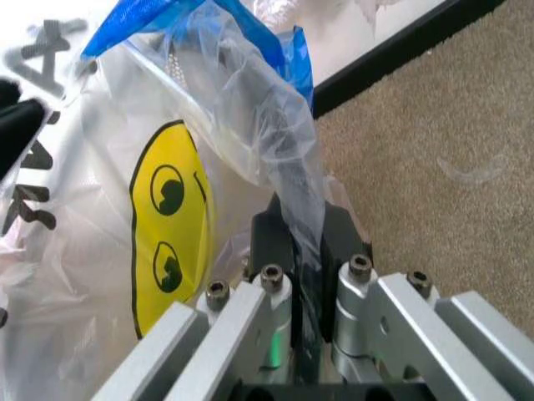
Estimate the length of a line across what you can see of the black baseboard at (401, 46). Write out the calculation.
Actual size ≈ 4.2 cm
Opposite edges: (394, 35), (409, 59)
Size in pixels = √((409 - 394)² + (59 - 35)²) = 28 px
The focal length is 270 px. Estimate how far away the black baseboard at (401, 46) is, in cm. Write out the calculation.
Distance from the camera = focal length · actual size / size in pixels = 270 · 4.2 / 28 = 40.5 cm
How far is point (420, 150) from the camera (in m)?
0.387
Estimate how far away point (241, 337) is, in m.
0.063
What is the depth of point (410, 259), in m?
0.353
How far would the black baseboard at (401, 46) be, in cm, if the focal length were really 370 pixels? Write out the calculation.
Distance from the camera = focal length · actual size / size in pixels = 370 · 4.2 / 28 = 55.5 cm
